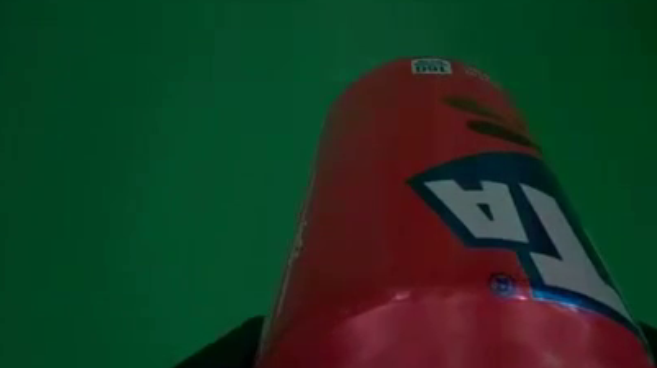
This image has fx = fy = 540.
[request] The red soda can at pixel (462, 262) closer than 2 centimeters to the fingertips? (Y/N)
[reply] N
